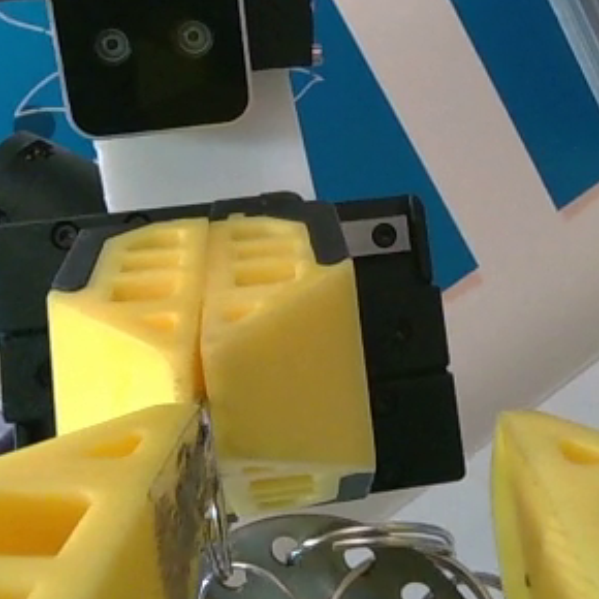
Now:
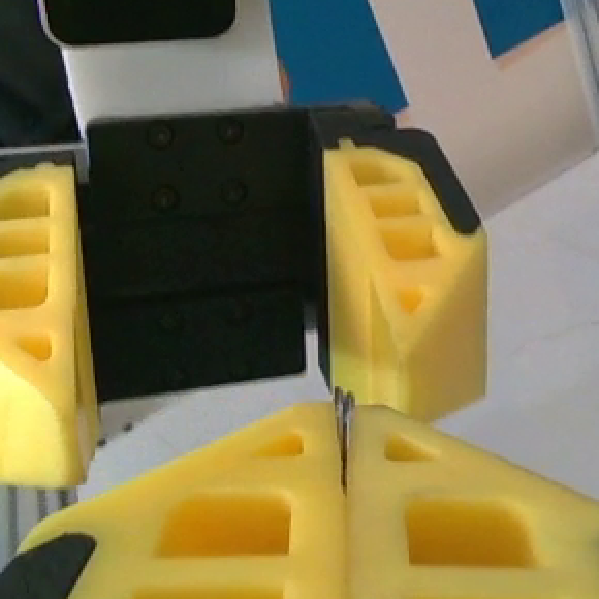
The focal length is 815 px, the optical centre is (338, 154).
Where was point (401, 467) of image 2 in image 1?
on the gripper
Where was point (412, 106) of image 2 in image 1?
[482, 267]
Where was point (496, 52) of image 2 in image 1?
[561, 204]
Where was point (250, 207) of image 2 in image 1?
hidden
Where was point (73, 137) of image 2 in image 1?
hidden
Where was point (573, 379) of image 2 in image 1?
out of view
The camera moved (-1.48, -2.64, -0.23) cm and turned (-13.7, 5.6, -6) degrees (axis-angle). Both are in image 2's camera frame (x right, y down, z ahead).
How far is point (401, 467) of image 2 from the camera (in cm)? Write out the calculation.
Same point in image 1: it moves with the camera, so can't triangulate
Estimated depth ≈ 7.5 cm
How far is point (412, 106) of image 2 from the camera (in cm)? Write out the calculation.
Same point in image 1: (482, 267)
Lens distortion: small
Without the rotation = (482, 267) rotated by (13.7, -5.6, 6) degrees = (398, 81)
Disparity in y = 81 - 106 = -25 px
Pixels from centre = 81 - 154 = -73 px
Depth = (focal length · move down - pixels from centre · move ahead) / disparity = (815 · (-2.64) - (-73) · (-0.23)) / (-25) = (-2151.6 - 16.79) / (-25) = -2168.39 / (-25) = 86.7 cm
